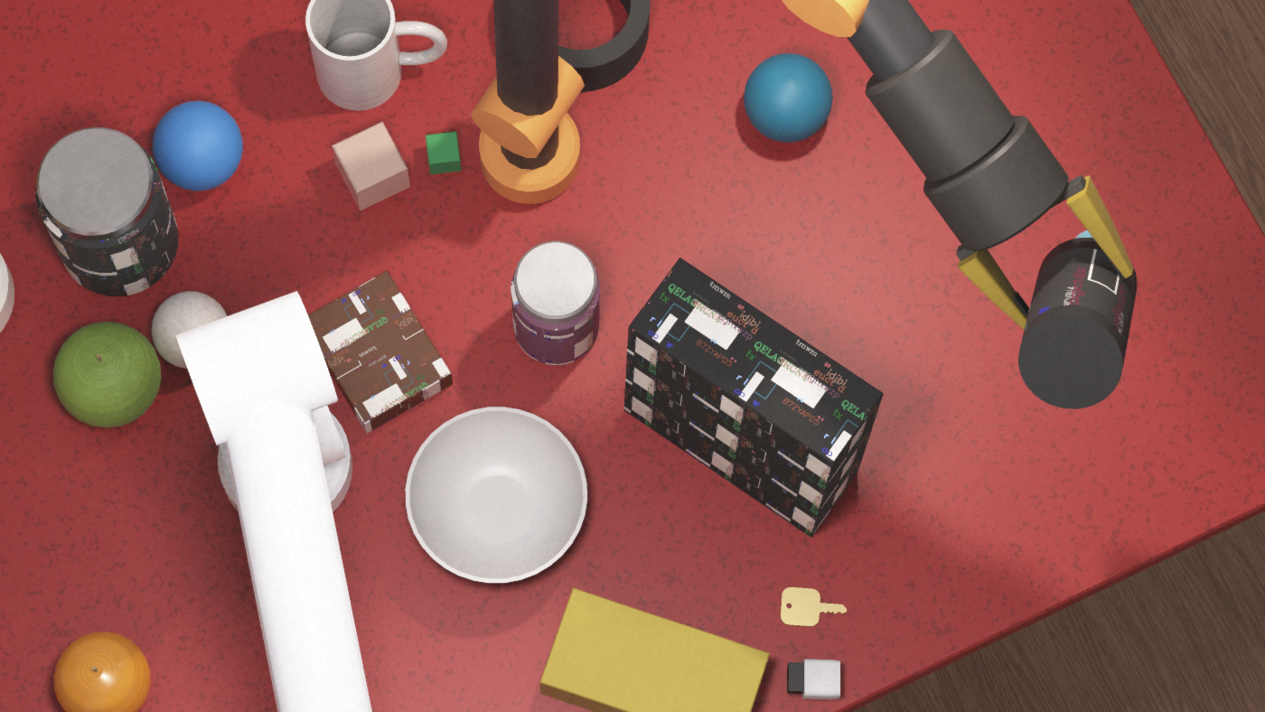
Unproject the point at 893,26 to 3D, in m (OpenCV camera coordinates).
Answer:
(0.160, -0.202, 1.949)

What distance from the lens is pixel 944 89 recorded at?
195.0cm

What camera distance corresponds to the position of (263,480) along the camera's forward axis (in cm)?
192.1

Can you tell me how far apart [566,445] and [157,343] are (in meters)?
0.31

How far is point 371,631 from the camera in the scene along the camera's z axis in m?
2.29

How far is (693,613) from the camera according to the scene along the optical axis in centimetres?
229.5

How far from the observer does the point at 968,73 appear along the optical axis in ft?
6.43

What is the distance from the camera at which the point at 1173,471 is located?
2.33 m

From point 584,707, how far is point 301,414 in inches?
16.93

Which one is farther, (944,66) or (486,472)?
(486,472)

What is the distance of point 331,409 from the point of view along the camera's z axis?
7.662 feet

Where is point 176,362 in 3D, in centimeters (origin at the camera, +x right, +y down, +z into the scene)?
(-33.1, 0.5, 230.9)

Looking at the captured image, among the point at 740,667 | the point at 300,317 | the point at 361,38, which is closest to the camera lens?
the point at 300,317

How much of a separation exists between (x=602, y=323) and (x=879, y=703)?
0.92 meters

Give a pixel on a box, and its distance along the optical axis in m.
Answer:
(747, 397), 2.131 m

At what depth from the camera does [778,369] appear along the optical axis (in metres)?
2.14

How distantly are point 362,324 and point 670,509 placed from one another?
26.3cm

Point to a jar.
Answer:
(556, 303)

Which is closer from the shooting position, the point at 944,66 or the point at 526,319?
the point at 944,66
